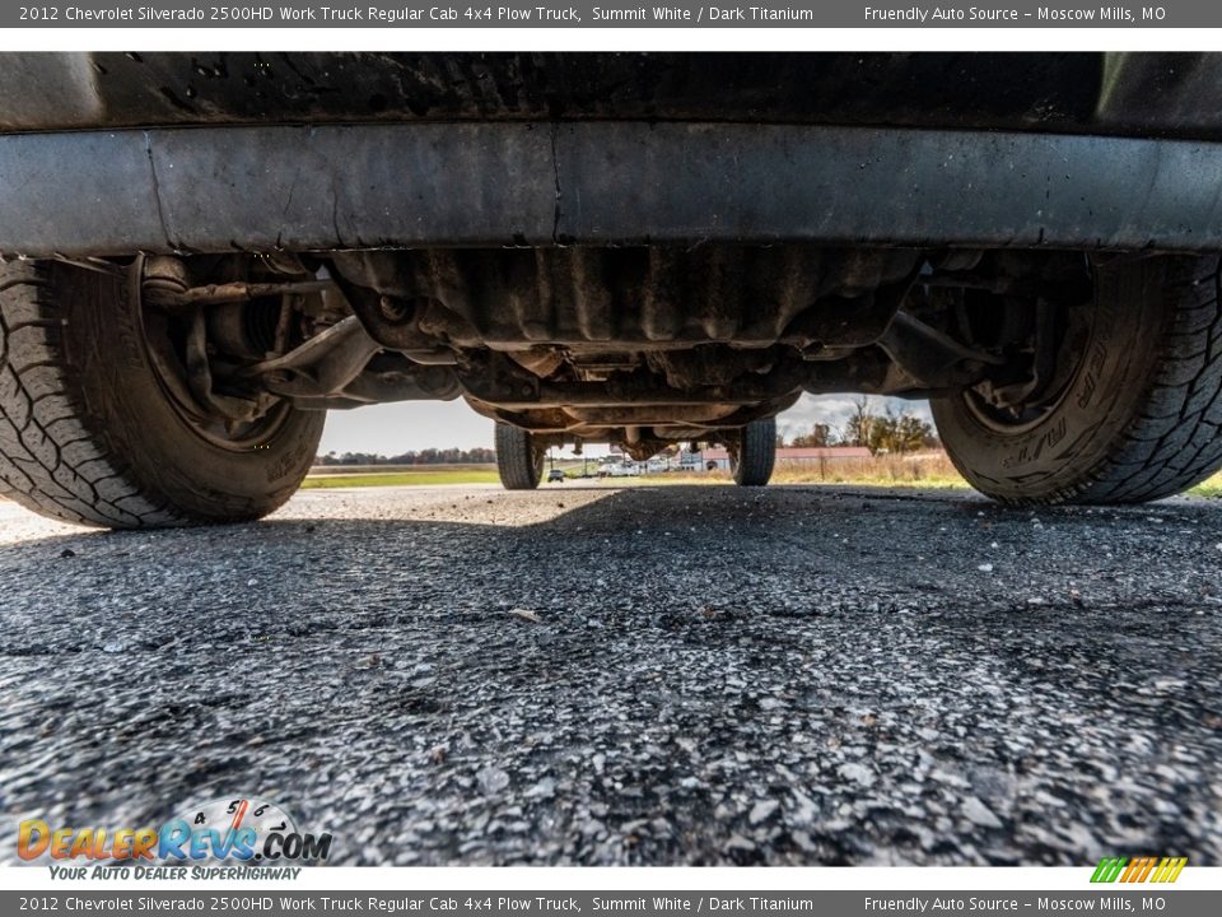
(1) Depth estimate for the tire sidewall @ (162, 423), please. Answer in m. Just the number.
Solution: 1.26
